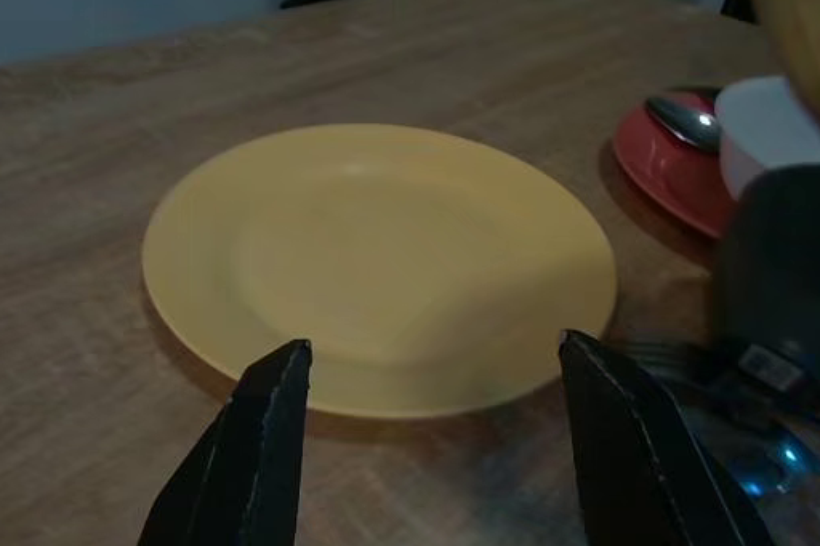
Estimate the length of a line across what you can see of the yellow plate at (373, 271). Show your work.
True span: about 20.5 cm
Endpoints: (144, 271), (614, 271)
Apparent span = 614 - 144 = 470 px
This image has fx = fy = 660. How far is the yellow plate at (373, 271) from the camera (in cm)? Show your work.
Distance from the camera = focal length * true span / apparent span = 660 * 20.5 / 470 = 28.8 cm
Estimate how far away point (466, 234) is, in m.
0.332
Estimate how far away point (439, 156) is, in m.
0.373
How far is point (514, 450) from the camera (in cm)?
23.7
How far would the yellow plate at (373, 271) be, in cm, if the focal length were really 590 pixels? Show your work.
Distance from the camera = focal length * true span / apparent span = 590 * 20.5 / 470 = 25.7 cm
